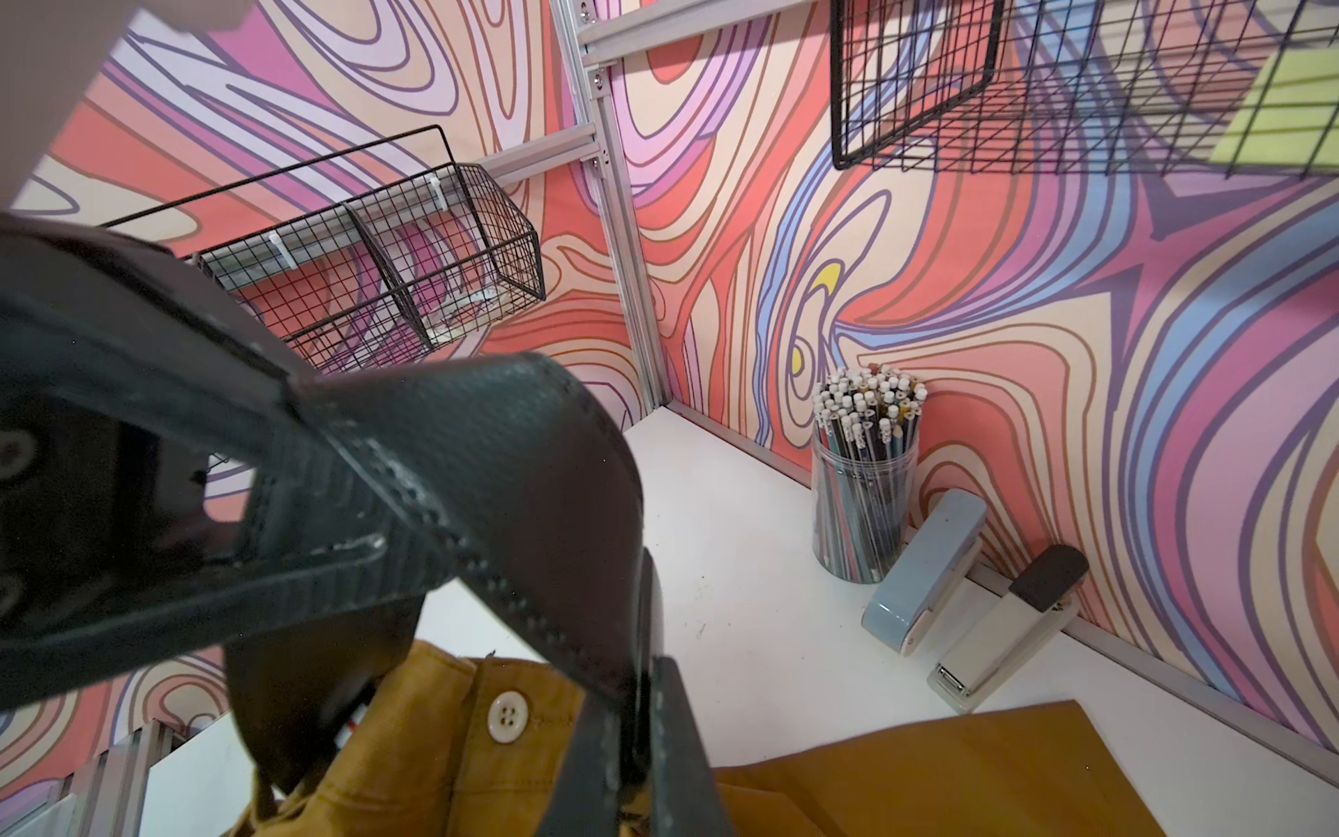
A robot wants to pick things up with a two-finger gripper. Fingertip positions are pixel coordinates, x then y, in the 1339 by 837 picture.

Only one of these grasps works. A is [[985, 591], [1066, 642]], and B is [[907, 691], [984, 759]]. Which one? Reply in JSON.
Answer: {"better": "A", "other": "misses"}

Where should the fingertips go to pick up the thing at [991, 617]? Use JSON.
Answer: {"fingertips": [[979, 606], [1043, 657]]}

